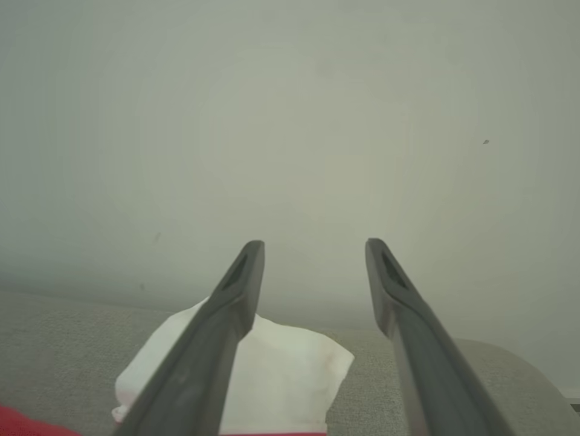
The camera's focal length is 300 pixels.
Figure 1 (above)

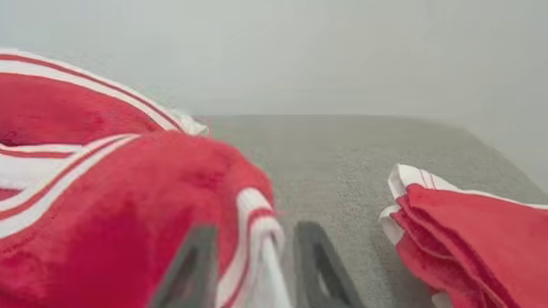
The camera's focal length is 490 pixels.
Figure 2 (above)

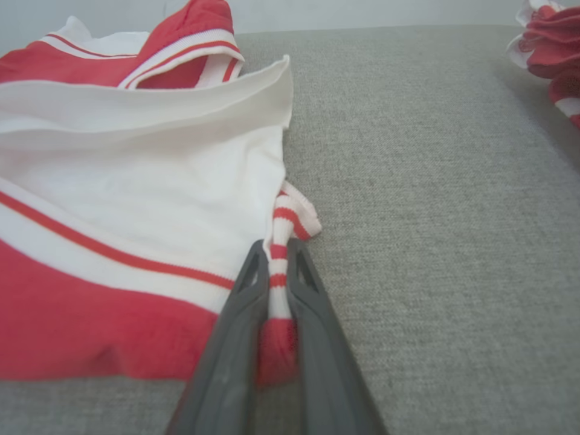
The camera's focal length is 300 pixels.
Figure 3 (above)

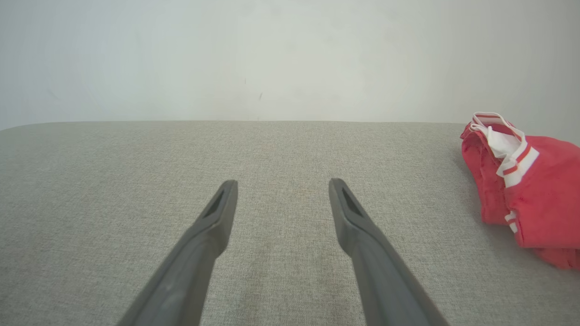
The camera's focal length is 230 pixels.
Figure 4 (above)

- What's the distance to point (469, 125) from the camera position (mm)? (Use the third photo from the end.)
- approx. 631 millimeters
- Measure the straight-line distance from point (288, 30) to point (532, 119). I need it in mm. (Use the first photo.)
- approx. 291 millimeters
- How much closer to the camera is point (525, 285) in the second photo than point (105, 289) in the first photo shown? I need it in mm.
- 297 millimeters
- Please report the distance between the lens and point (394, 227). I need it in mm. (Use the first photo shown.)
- approx. 387 millimeters
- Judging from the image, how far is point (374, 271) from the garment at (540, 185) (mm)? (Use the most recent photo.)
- approx. 195 millimeters
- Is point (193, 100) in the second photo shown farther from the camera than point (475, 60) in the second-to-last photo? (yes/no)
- yes
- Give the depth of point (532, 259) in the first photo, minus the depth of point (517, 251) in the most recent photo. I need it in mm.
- 215 millimeters
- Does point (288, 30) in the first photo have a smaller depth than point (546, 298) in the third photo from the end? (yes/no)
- no
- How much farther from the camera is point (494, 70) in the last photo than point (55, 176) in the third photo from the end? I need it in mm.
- 332 millimeters
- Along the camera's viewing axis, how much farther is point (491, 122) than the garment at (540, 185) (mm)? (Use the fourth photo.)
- approx. 91 millimeters
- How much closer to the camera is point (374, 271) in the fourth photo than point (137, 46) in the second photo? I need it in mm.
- 447 millimeters
